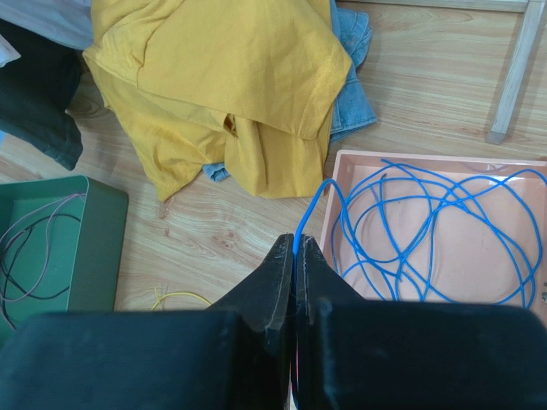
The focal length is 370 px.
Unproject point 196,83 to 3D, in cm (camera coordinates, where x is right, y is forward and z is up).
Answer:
(-5.9, 28.5, 9.3)

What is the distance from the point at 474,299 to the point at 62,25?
1.517ft

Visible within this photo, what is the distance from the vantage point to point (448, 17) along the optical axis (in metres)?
0.348

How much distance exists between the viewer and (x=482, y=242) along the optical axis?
28.6 cm

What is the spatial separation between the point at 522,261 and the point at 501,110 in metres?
0.122

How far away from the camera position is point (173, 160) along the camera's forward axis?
0.385 meters

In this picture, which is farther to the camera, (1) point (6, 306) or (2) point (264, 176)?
(1) point (6, 306)

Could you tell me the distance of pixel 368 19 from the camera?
1.149 feet

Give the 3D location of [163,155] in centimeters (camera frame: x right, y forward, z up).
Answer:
(-11.1, 38.0, 5.0)

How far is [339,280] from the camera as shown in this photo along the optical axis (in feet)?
0.316

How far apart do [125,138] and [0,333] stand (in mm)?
279

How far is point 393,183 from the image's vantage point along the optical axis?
0.324 meters

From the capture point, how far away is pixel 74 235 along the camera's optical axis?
0.452 metres

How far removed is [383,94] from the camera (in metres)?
0.353

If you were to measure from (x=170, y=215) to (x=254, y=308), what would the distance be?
1.147ft

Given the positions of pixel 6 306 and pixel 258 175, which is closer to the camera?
pixel 258 175

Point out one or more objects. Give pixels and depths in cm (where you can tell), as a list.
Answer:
- pink tray (482, 256): 28.4 cm
- blue cable (434, 216)

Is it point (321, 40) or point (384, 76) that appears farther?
point (384, 76)
